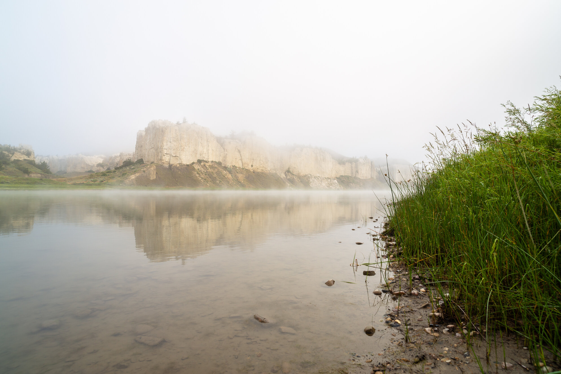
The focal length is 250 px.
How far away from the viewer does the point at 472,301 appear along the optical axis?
9.23ft

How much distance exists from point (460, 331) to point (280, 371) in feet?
6.42

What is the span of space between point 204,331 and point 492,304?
3290mm

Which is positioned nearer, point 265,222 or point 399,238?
point 399,238

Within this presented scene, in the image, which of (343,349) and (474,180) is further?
(474,180)

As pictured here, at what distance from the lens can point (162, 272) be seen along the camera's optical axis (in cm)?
536

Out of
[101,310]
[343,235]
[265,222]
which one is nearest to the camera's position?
[101,310]

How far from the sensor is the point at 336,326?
3.20 metres

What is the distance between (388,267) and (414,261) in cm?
53

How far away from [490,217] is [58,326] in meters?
5.57

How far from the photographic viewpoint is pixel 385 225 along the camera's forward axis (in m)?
10.9

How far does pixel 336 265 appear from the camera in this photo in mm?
5812

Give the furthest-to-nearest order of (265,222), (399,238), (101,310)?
(265,222)
(399,238)
(101,310)

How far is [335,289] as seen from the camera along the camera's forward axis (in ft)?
14.4

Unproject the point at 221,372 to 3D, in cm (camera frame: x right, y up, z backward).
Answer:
(-58, -180, -245)

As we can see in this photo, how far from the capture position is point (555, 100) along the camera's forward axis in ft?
13.9

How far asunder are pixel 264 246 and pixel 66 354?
5.37 metres

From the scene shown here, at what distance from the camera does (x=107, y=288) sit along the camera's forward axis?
455 cm

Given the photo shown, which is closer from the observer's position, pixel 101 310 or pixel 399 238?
pixel 101 310

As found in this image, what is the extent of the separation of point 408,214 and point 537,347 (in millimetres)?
4062

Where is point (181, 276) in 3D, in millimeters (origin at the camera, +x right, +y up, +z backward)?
(-2008, -1824, -5113)

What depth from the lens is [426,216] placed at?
5.16m

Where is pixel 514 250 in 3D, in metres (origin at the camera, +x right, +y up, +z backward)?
(2.53, -0.69, -2.72)
